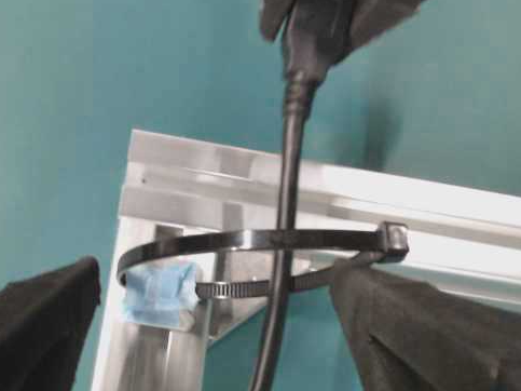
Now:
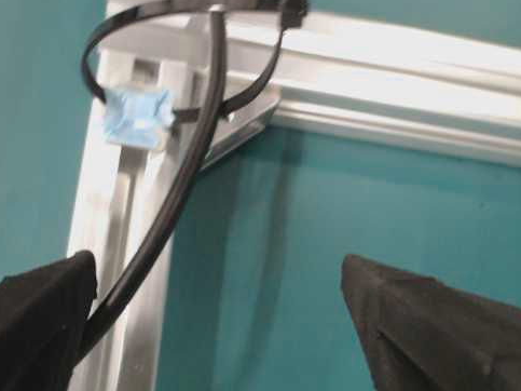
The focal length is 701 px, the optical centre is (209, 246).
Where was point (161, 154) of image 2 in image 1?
[184, 334]
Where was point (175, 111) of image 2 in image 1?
[199, 285]
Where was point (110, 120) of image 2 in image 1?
[130, 301]
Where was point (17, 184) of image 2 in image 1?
hidden
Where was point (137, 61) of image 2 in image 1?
[158, 230]
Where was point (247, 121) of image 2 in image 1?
hidden
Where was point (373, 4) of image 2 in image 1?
[405, 138]
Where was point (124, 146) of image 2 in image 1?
[145, 326]
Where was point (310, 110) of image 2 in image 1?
hidden
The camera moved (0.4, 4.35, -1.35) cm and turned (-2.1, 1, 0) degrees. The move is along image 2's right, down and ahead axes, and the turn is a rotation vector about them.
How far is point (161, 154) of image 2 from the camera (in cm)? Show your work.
Match in image 1: (184, 334)
Lens distortion: small
Without the rotation = (184, 334) rotated by (2.1, -1, 0) degrees = (172, 308)
Parallax in y = 308 - 154 = 154 px
Pixels from centre = 308 - 246 = 62 px
Depth = (focal length * move down - pixels from centre * move ahead) / parallax = (701 * 4.35 - 62 * (-1.35)) / 154 = (3049.35 - (-83.7)) / 154 = 3133.05 / 154 = 20.3 cm
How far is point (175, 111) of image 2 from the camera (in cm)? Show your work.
Match in image 1: (199, 285)
Lens distortion: small
Without the rotation = (199, 285) rotated by (2.1, -1, 0) degrees = (187, 259)
Parallax in y = 259 - 111 = 148 px
Pixels from centre = 259 - 246 = 13 px
Depth = (focal length * move down - pixels from centre * move ahead) / parallax = (701 * 4.35 - 13 * (-1.35)) / 148 = (3049.35 - (-17.55)) / 148 = 3066.9 / 148 = 20.7 cm
